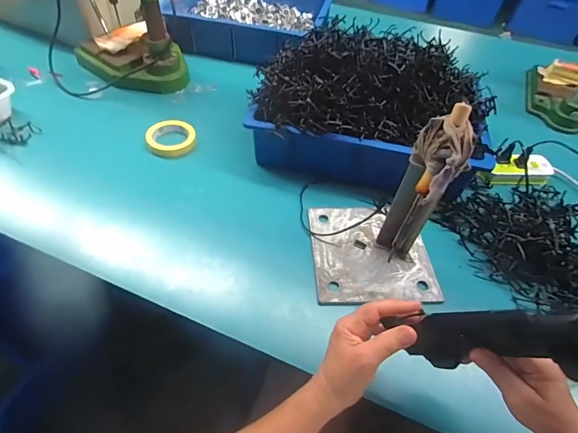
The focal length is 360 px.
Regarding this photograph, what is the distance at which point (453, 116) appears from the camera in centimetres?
44.2

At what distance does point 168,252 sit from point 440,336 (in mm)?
452

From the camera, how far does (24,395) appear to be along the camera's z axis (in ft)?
2.714

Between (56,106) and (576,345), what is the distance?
100.6 centimetres

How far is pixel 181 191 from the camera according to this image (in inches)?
28.48

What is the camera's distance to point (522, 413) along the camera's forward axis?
1.217 ft

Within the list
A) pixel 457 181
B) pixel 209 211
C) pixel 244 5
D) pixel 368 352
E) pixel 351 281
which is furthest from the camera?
pixel 244 5

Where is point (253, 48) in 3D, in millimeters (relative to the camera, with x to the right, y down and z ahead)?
(-98, -460, 977)

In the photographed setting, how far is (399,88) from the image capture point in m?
0.690

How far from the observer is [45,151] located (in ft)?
2.462

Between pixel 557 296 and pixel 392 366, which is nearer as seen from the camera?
pixel 392 366

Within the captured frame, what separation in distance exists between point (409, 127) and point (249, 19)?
0.609 m

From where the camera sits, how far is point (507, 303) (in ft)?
1.977

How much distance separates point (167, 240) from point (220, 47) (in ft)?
2.050

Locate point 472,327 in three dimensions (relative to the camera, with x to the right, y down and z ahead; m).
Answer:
(0.184, 0.112, 0.375)

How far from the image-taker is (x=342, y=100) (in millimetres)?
633

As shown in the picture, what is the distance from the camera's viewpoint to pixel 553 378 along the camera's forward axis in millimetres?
362

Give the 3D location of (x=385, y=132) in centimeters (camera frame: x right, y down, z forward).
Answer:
(17.8, -15.7, 68.2)

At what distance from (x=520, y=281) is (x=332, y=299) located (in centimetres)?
32.3

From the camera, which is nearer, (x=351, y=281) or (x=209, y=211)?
(x=351, y=281)

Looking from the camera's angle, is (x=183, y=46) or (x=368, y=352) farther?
(x=183, y=46)

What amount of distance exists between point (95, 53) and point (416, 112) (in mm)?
800

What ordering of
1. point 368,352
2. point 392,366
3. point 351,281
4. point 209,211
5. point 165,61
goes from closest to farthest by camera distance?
point 368,352
point 392,366
point 351,281
point 209,211
point 165,61
